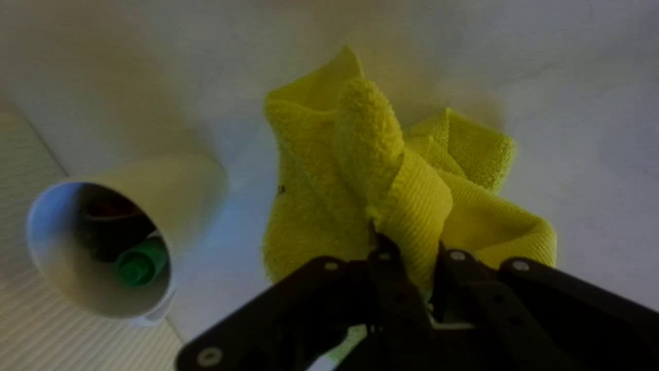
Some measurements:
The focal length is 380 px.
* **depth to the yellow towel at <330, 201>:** 6.4 in.
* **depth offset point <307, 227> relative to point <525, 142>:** -3.1 in.
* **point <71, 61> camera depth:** 10.9 in.
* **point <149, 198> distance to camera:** 7.4 in.
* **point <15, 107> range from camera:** 11.6 in.
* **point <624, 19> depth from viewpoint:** 8.7 in.
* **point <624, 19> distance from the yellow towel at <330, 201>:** 8.2 in.
